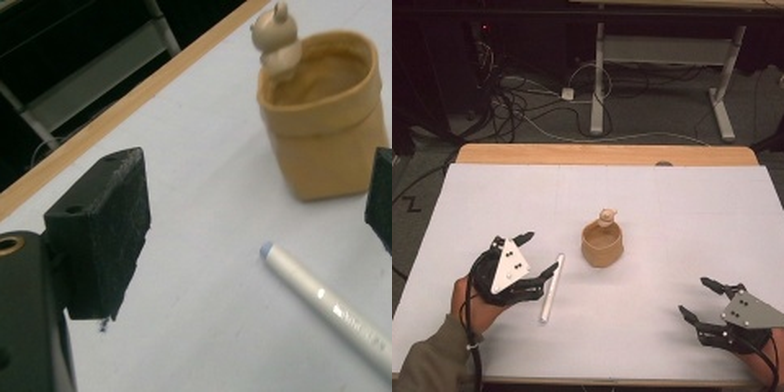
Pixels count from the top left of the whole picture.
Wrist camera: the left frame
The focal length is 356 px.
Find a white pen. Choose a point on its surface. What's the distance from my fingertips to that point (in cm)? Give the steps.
Where the fingertips would meet: pixel (256, 181), depth ~ 10.8 cm
White pen: pixel (351, 319), depth ~ 16.8 cm
Ahead = object depth - fingertip depth = 16.8 - 10.8 = 6.0 cm
Right of the fingertips ~ 4.8 cm
Down from the fingertips ~ 6.3 cm
Total distance = sqrt(ahead**2 + right**2 + down**2) = sqrt(6.0**2 + 4.8**2 + 6.3**2) = 9.9 cm
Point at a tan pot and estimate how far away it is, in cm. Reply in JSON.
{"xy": [322, 123], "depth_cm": 17.9}
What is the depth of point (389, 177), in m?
0.097
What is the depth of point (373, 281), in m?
0.185
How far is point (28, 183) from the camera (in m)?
0.398
